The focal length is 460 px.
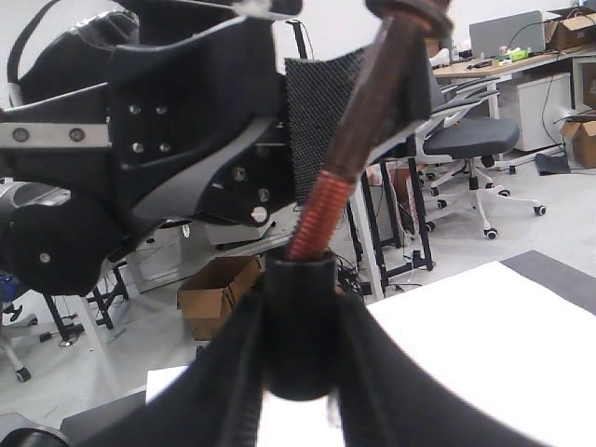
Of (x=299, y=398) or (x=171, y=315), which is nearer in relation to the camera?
(x=299, y=398)

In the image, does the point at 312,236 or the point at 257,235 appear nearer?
the point at 312,236

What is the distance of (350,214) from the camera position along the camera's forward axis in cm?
237.5

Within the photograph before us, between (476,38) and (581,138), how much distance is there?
1.279m

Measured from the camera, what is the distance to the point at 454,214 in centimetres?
281.2

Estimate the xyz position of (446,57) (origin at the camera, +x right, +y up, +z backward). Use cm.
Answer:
(131.6, 129.0, -410.5)

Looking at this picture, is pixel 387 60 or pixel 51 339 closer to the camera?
pixel 387 60

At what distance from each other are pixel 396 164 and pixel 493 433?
2.592 meters

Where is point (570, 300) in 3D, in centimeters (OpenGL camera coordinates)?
(37.9, -13.8, -64.4)

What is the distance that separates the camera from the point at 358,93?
101 mm

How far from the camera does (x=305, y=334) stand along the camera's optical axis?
10.4cm

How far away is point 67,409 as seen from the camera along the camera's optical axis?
1.878 meters

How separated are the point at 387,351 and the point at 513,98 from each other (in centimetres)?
369.7

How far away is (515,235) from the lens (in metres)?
2.376

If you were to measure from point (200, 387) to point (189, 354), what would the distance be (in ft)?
6.882

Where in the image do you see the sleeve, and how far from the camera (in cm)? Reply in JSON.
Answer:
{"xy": [299, 317], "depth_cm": 10.4}

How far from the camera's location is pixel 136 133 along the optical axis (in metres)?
0.153

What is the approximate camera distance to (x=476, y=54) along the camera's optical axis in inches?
148.98
